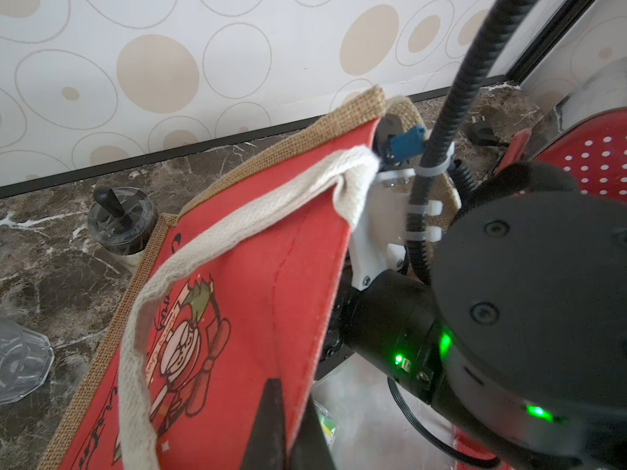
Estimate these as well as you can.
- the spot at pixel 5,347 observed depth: 22.0 cm
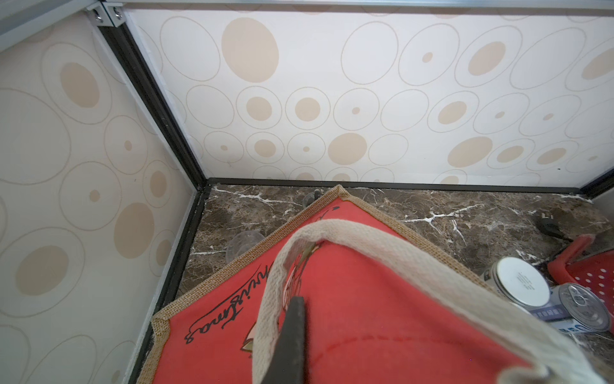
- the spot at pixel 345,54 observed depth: 40.5 cm
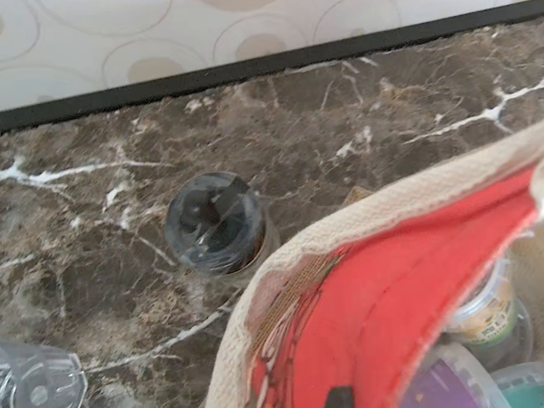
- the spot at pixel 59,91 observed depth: 46.3 cm
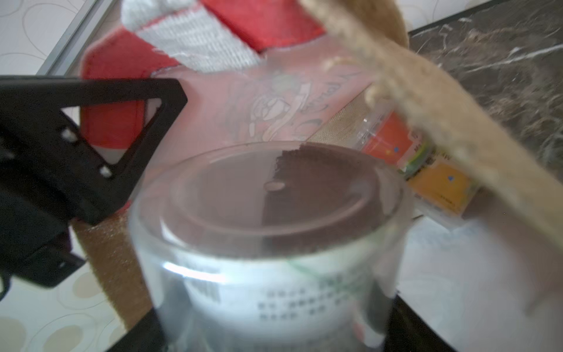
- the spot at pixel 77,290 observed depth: 44.0 cm
